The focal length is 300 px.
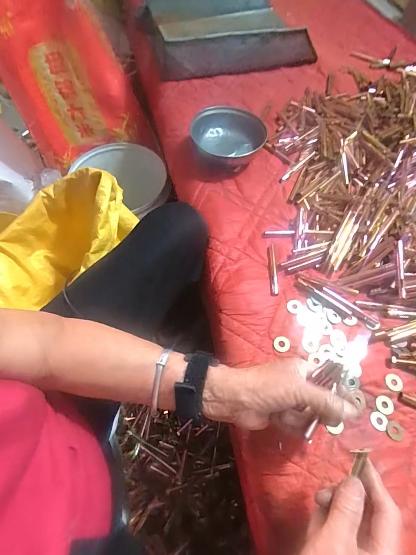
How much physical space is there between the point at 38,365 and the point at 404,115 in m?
0.805

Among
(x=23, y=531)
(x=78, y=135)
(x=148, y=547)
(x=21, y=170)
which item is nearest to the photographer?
(x=23, y=531)

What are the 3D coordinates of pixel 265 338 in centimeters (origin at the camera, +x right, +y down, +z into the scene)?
(8.0, 8.5, 41.5)

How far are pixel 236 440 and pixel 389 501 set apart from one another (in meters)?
0.185

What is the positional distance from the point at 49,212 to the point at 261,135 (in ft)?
1.538

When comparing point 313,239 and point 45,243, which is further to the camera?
point 45,243

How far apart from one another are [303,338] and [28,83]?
0.831 m

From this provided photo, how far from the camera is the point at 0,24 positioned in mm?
597

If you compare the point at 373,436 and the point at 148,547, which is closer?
the point at 373,436

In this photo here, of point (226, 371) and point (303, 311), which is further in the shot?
point (303, 311)

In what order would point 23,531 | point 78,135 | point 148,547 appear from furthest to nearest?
point 78,135 → point 148,547 → point 23,531

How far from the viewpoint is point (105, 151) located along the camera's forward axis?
0.882m

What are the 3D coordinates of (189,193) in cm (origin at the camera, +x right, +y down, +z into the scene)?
(-3.4, -15.4, 54.2)

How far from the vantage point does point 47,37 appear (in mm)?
645

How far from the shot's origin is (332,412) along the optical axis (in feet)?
0.901

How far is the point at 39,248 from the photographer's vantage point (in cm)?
67.4

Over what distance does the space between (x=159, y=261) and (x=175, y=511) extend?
0.507m

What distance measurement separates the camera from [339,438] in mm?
359

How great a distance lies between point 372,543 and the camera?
23.2 cm

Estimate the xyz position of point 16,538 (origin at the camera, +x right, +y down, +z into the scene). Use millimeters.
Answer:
(-138, 188, 214)

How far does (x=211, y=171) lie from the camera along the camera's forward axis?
0.547m

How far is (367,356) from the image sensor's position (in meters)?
0.409

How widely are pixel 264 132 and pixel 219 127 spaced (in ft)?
0.296
